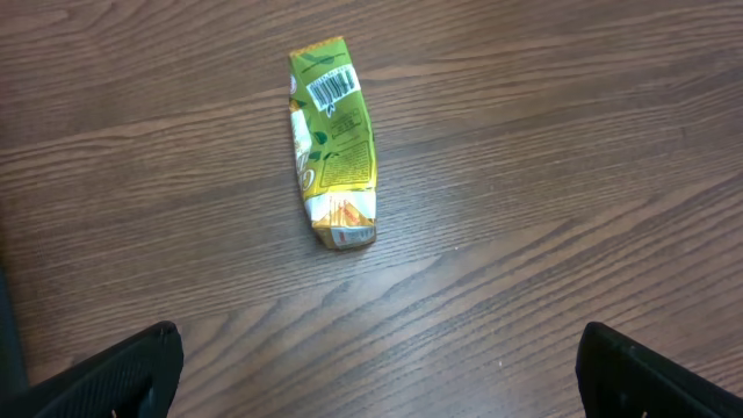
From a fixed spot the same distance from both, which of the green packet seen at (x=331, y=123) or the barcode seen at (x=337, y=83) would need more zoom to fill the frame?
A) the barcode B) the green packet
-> A
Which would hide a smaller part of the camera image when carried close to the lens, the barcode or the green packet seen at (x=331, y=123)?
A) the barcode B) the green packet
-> A
